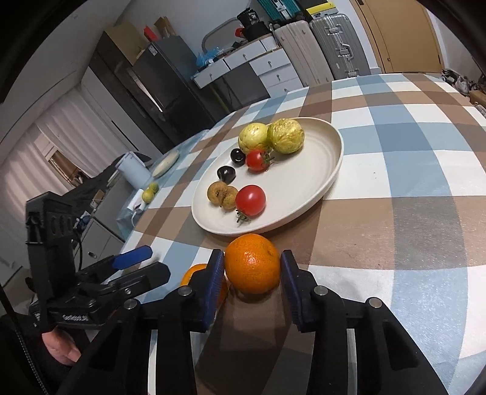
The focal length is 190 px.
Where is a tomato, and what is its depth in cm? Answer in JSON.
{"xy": [257, 161], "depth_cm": 22.7}
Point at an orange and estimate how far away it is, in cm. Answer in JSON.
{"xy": [252, 262], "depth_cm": 11.2}
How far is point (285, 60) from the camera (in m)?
1.242
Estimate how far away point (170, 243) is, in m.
0.256
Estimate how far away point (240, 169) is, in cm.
27.4
